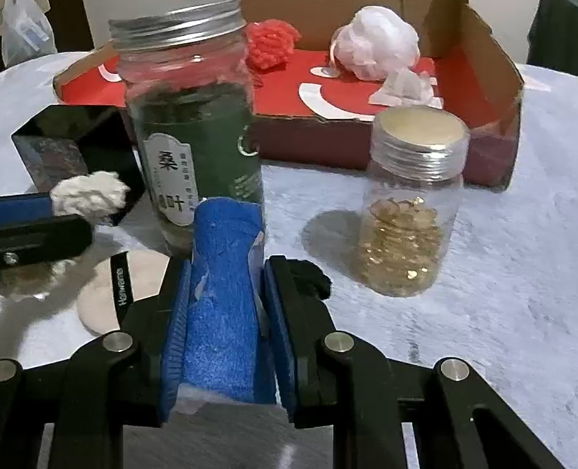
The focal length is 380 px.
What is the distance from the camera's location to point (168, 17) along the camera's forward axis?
11.2 centimetres

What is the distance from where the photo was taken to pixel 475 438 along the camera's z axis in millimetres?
57

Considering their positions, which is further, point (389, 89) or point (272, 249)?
point (389, 89)

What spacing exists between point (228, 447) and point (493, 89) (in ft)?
0.893

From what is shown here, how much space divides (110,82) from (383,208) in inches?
12.40

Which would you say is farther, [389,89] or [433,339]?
[389,89]

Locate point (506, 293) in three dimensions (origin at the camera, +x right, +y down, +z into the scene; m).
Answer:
(0.108, 0.033, 0.168)

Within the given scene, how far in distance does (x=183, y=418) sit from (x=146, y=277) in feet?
0.231

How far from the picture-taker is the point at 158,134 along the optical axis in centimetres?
14.2

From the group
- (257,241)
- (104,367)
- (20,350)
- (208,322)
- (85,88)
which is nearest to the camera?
(104,367)

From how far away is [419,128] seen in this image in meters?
0.138

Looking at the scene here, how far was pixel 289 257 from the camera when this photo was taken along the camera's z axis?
19.7cm

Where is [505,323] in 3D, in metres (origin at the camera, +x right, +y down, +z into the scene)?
(0.102, 0.045, 0.156)

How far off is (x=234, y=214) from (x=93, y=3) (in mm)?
1723

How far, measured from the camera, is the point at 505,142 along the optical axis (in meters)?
0.195

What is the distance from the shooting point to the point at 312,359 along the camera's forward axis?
0.080 m

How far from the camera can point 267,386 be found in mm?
101

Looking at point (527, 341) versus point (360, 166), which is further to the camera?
point (360, 166)

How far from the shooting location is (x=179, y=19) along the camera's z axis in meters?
0.114

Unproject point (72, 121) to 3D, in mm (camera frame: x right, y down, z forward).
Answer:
(-126, -64, 192)

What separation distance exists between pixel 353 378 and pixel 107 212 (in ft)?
0.432

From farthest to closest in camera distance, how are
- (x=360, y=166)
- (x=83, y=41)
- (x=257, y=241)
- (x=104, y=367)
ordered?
(x=83, y=41)
(x=360, y=166)
(x=257, y=241)
(x=104, y=367)
